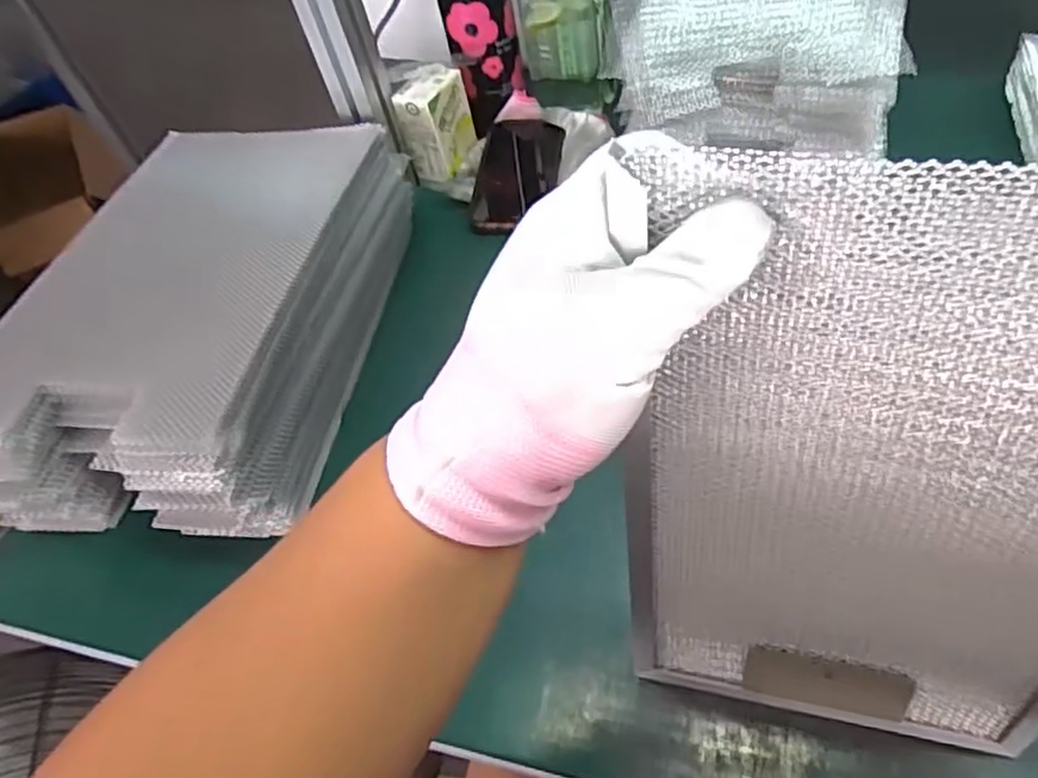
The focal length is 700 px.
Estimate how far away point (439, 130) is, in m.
0.707
